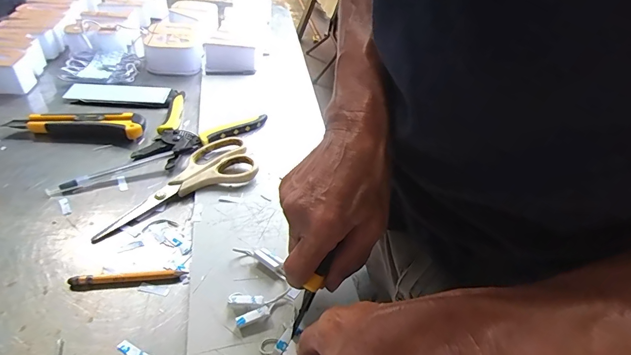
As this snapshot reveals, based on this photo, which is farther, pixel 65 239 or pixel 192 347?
pixel 65 239

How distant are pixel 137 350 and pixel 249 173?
0.20 m

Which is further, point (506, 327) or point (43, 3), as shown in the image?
point (43, 3)

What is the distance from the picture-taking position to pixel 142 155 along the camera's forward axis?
1.453 ft

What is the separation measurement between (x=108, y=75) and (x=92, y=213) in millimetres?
288

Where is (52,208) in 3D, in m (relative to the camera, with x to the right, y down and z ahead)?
(-0.259, 0.030, 0.375)

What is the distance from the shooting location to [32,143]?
0.45 m

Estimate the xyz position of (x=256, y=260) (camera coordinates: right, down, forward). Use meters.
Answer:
(-0.053, 0.075, 0.345)

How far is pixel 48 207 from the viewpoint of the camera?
1.229ft

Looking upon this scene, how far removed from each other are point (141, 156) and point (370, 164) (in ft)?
0.96

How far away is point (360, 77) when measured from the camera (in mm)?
298

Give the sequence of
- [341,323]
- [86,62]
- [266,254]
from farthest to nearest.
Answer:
[86,62] > [266,254] > [341,323]

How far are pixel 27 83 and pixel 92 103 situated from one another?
9.9cm

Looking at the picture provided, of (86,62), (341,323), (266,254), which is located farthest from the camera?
(86,62)

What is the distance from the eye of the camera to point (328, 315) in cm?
23.0

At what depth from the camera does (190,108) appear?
57.1 cm

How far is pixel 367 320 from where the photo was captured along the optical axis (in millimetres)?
205

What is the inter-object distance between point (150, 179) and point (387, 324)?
32.7cm

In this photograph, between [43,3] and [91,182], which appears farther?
[43,3]

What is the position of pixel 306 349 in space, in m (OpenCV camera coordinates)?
(-0.006, 0.110, 0.244)

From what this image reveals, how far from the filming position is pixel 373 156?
0.28 m

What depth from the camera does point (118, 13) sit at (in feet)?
2.29

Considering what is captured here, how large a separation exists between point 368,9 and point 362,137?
0.12 metres
